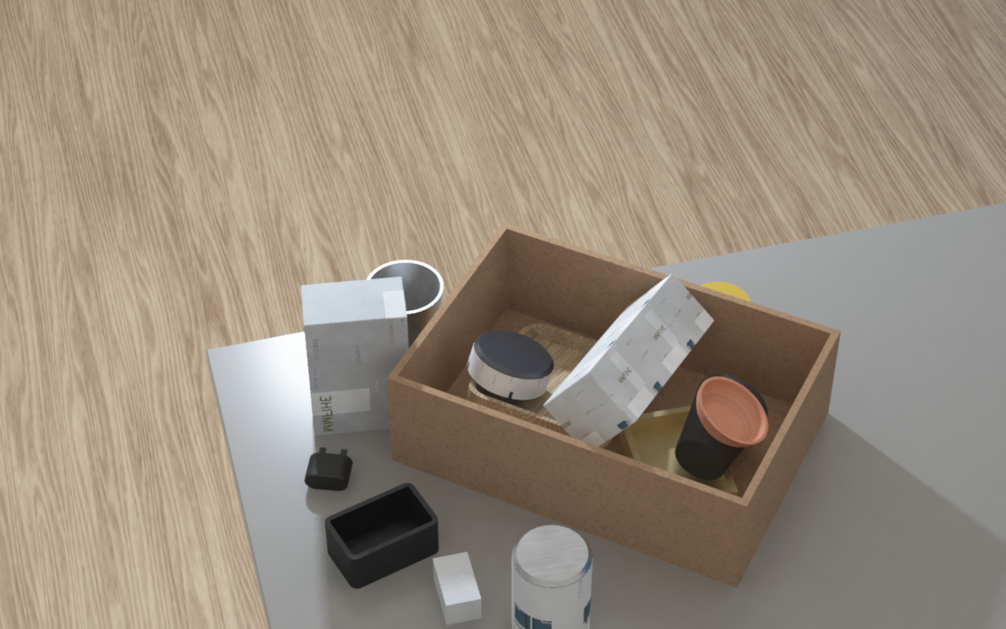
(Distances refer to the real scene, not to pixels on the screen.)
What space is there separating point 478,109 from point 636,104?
0.313 metres

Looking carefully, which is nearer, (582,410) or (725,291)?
(582,410)

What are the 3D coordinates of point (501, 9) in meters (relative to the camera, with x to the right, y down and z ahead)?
(-0.002, -0.637, 4.287)

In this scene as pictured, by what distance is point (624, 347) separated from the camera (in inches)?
78.81

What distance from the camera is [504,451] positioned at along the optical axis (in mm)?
2013

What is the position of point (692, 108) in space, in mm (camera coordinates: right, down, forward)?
(373, -405, 4043)

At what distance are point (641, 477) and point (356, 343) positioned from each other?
32.2 cm

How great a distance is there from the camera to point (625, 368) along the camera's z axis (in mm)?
1987

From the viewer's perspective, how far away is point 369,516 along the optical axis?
2.019m

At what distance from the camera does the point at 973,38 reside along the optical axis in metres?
4.208

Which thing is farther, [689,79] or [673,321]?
[689,79]

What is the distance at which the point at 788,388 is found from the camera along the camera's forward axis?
7.037 feet

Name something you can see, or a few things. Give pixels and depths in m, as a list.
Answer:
- tray (382, 535): 2.029 m
- block (457, 588): 1.947 m

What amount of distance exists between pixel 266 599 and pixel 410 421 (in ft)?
0.749

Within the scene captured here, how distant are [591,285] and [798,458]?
0.291m

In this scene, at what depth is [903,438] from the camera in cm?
212.6

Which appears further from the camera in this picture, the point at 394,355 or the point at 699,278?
the point at 699,278

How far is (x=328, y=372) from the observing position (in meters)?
2.069
